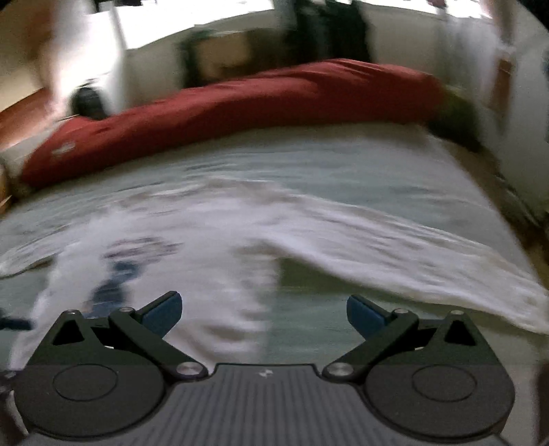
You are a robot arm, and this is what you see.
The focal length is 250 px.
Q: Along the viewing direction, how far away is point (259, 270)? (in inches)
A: 10.8 in
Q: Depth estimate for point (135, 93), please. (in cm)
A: 207.8 cm
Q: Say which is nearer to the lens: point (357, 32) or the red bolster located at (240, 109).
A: the red bolster located at (240, 109)
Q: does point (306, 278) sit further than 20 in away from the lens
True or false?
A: false
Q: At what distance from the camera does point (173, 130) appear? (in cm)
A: 65.0 cm
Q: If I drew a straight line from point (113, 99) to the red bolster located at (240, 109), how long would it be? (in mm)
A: 2001 mm
